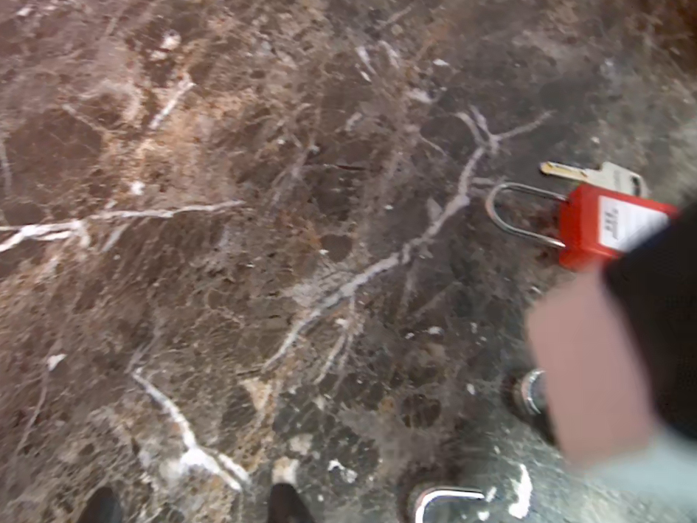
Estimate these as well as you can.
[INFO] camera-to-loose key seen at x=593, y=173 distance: 0.335 meters
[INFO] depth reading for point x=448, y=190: 0.313 meters
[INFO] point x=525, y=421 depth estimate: 0.272 meters
